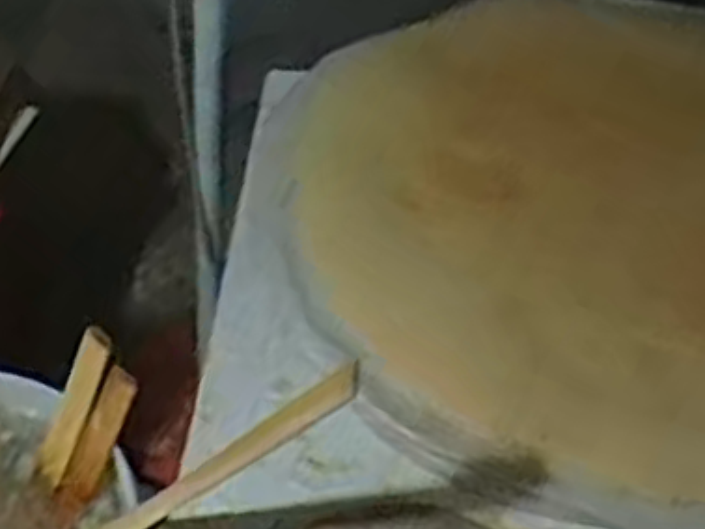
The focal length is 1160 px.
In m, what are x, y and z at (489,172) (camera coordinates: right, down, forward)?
(0.127, -0.086, 1.075)

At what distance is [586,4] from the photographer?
4.041 ft

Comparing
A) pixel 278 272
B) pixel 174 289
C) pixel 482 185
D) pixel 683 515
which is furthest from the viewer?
pixel 174 289

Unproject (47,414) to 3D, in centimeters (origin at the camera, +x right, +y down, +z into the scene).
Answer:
(-24.1, 11.9, 90.9)

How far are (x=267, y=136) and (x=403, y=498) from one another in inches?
17.24

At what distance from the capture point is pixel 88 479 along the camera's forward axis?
880 mm

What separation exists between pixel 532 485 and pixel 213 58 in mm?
647

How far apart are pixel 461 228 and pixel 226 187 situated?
0.397m

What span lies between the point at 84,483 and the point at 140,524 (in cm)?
11.9

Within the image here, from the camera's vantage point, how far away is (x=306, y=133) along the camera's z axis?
1132 millimetres

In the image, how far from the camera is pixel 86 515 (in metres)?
0.872

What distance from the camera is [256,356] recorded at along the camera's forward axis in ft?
3.075

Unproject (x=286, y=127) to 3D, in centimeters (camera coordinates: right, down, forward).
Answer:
(-6.6, -13.7, 114.9)

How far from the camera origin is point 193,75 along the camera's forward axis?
4.297 ft

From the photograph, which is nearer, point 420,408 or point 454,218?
point 420,408

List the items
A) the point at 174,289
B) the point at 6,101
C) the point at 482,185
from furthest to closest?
1. the point at 174,289
2. the point at 6,101
3. the point at 482,185

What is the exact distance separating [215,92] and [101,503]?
571mm

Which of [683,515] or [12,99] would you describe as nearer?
[683,515]

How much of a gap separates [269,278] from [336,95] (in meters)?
0.236

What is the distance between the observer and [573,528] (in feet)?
2.814

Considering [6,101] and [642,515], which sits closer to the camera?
[642,515]

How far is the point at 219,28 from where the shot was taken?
48.88 inches

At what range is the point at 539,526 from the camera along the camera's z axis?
857 mm
